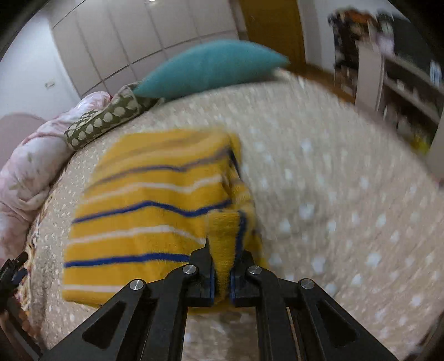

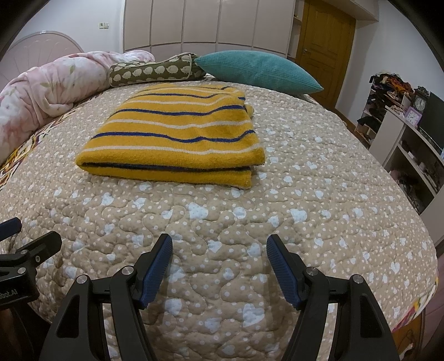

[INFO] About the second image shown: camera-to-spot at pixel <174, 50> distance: 151.2 centimeters.
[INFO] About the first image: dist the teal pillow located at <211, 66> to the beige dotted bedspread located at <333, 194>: 40.2 centimeters.
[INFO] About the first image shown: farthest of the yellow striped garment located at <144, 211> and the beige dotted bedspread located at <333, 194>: The beige dotted bedspread.
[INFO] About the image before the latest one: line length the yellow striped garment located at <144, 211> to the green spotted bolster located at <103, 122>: 51.9 centimeters.
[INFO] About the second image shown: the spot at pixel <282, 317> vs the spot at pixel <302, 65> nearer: The spot at pixel <282, 317>.
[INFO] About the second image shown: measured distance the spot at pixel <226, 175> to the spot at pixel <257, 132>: 13.6 centimeters.
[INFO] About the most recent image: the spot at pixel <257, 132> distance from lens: 26.0 centimeters.
